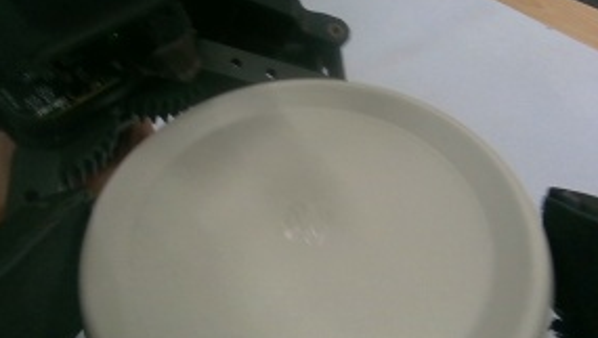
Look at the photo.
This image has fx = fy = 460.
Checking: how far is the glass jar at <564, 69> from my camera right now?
Not in this picture.

